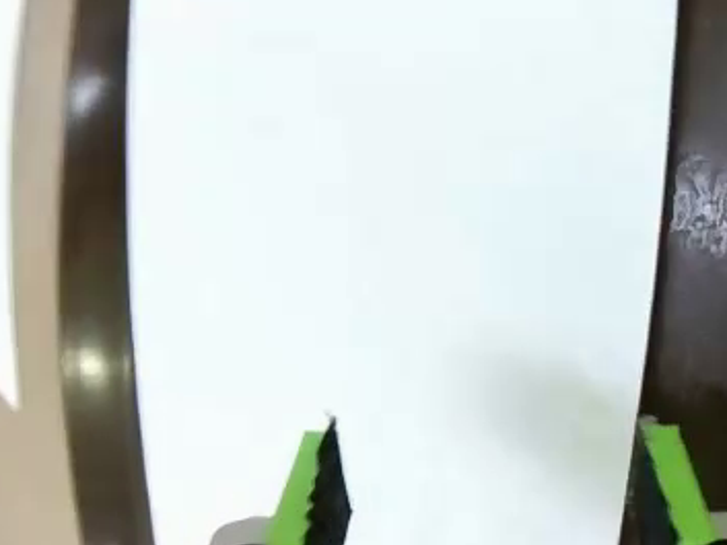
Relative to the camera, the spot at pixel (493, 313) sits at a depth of 0.189 m.
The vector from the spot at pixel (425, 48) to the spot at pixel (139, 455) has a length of 0.226 m.
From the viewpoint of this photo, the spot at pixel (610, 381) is 0.171 m away.
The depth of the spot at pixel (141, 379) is 0.307 m.
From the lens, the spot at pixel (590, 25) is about 0.159 m away.
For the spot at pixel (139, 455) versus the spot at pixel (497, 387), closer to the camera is the spot at pixel (497, 387).
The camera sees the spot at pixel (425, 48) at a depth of 0.190 m.
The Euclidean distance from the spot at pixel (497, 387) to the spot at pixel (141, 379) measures 0.174 m.
